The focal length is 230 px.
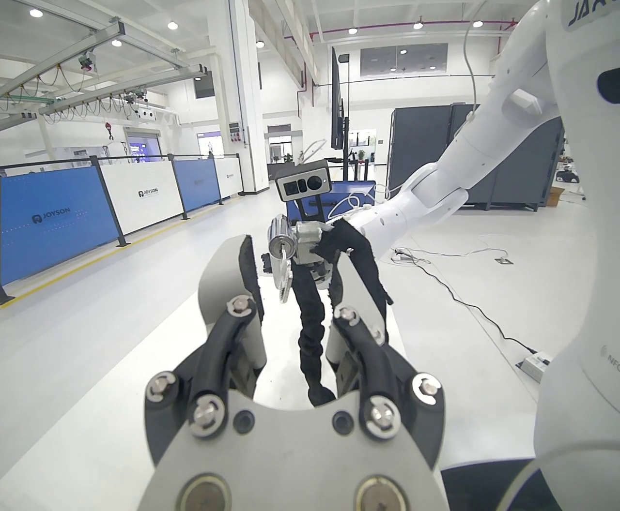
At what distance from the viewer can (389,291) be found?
1.793 m

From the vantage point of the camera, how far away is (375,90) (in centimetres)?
572.5

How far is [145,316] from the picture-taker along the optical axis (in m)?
1.647

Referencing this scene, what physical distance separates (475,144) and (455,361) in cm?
117.4

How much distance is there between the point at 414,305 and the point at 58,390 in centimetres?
214.7

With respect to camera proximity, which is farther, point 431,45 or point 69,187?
point 431,45

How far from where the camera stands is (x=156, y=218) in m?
3.705

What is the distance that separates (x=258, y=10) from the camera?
4436mm

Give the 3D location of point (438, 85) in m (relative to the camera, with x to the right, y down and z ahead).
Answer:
(3.454, -4.215, 5.315)

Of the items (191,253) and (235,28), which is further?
(235,28)

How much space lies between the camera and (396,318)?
1494 millimetres

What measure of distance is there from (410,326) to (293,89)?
7226 millimetres

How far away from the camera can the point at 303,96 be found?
639.4 centimetres

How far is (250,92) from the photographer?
15.595 ft

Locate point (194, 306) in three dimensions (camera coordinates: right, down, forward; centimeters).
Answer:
(-29.6, 13.6, 67.0)

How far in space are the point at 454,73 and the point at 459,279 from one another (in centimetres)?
622.9

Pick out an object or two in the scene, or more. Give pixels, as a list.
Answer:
- small flat silver key (286, 277)
- silver metal cylinder lock (282, 236)
